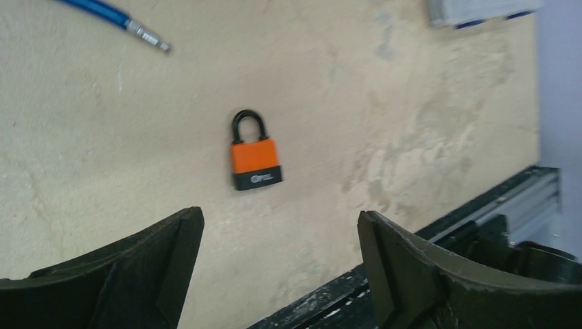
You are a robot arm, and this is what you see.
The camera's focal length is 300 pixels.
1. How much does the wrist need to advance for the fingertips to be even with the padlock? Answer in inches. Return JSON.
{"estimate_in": 3.7}
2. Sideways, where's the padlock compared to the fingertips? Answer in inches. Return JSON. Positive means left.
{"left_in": 1.0}
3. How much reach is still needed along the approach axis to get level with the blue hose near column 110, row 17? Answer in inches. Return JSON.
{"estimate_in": 5.8}
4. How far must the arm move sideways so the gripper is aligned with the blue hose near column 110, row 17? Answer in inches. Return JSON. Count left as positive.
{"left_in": 5.1}
